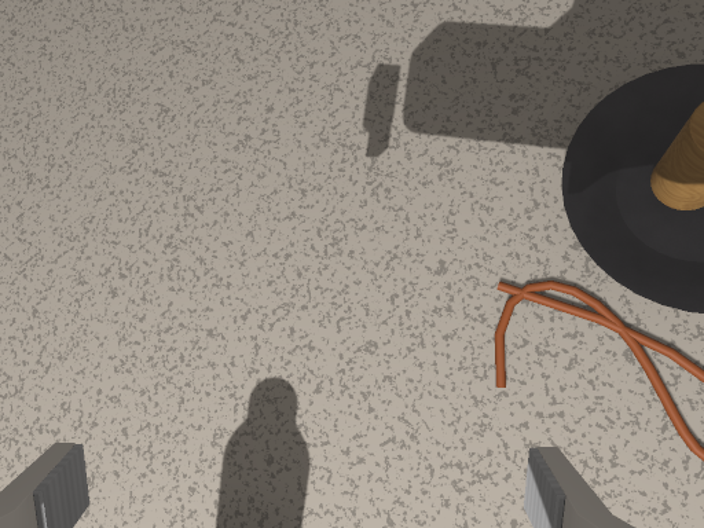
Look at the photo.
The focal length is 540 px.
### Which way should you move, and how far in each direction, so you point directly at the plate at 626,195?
18.4 cm right and 4.7 cm up.

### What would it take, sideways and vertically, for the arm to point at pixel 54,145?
Shift it 24.6 cm left and 7.6 cm up.

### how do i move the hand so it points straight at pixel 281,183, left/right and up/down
Slide 4.1 cm left and 4.9 cm up.

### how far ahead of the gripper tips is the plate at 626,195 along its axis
21.8 cm from the fingertips.

